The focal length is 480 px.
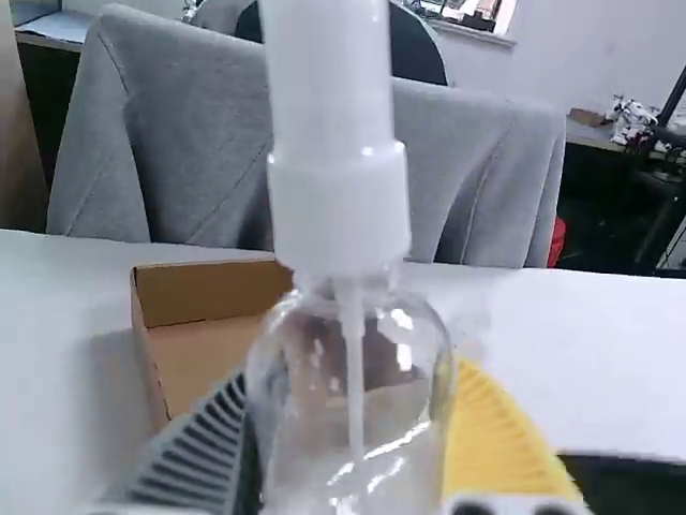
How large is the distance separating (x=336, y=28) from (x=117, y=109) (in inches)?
16.76

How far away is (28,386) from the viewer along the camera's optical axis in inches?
12.39

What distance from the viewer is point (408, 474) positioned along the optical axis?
0.133 m

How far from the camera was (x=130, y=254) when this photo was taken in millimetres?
467

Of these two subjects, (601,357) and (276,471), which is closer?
(276,471)

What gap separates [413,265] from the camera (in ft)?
1.778

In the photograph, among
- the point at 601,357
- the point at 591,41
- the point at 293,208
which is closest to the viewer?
the point at 293,208

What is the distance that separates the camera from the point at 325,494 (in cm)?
13.5

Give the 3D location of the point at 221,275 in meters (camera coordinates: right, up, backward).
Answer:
(-0.102, -0.014, -0.399)

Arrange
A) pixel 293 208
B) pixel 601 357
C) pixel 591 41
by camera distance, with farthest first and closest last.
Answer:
1. pixel 591 41
2. pixel 601 357
3. pixel 293 208

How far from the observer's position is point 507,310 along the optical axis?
0.488 m

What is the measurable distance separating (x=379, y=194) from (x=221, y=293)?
1.034 ft

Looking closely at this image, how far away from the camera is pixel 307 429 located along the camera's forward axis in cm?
13.3

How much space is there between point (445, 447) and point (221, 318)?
309 millimetres

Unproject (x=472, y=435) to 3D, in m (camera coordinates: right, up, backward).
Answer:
(0.034, -0.048, -0.131)

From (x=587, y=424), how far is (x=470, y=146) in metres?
0.297

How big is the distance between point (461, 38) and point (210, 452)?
110.72 inches

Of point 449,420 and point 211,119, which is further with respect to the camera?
point 211,119

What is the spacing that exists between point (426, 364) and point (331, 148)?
0.065 metres

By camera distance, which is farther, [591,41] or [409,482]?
[591,41]

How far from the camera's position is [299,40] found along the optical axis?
0.334 feet

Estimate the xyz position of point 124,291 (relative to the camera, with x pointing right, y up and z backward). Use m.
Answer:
(-0.189, -0.029, -0.416)

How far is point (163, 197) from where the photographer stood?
0.519 m
